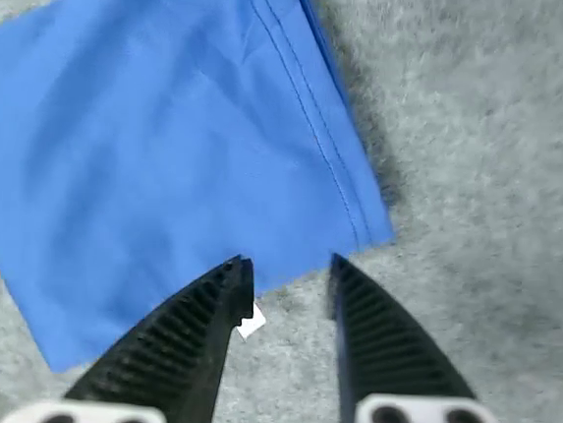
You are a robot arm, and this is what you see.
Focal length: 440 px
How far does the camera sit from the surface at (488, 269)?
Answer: Around 223 mm
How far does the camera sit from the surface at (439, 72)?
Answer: Around 198 mm
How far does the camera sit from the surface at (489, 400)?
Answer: Around 245 mm
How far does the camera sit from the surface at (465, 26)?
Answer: Around 193 mm
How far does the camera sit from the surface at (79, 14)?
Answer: Around 185 mm
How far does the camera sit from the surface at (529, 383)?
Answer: Around 241 mm
